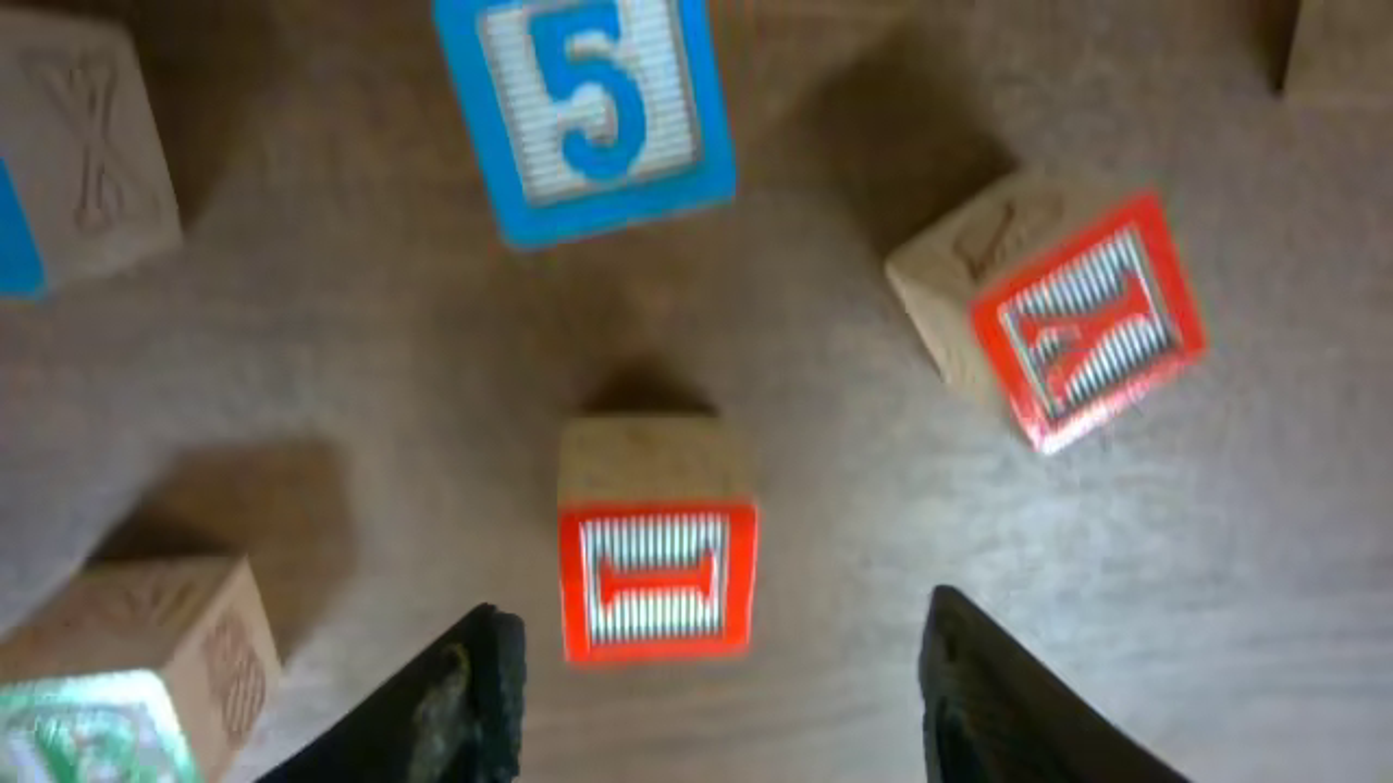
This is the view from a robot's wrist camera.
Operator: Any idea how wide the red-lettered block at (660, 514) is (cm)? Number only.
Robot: 2.9
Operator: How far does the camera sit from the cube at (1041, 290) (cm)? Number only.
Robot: 9.8
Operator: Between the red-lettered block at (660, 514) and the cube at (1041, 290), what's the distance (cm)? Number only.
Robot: 6.3
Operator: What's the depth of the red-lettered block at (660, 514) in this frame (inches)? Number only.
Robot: 4.1
